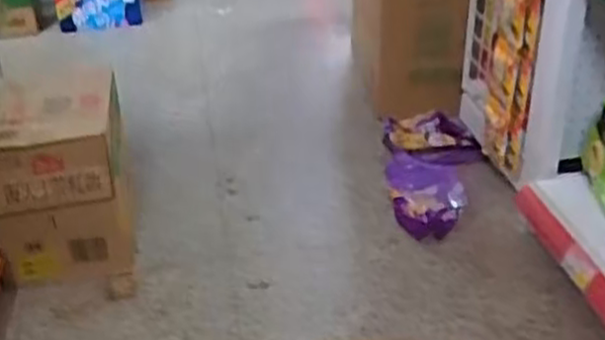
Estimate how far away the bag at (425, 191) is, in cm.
137.2
